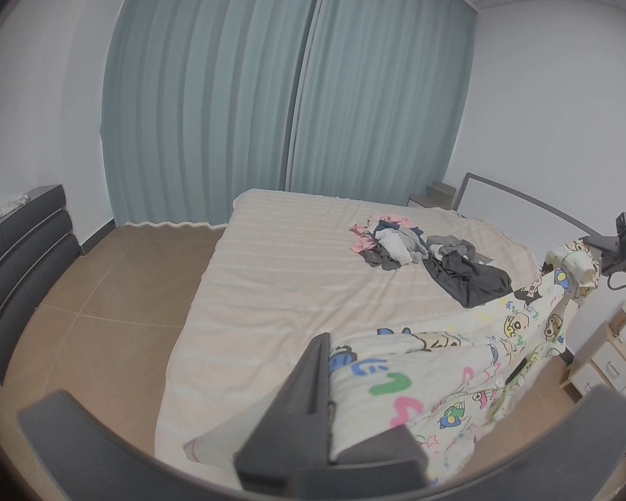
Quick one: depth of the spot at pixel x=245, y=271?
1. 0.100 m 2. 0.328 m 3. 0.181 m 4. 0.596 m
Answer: 4
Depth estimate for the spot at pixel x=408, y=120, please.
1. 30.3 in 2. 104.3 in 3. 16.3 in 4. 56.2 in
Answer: 4
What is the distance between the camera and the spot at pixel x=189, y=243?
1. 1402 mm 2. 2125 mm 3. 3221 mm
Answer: 1
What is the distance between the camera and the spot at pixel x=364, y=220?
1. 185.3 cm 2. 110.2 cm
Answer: 2
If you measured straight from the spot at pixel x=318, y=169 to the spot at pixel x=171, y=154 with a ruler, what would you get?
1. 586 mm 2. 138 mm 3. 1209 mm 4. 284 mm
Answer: 3
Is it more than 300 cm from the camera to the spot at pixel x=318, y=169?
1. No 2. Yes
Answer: 1
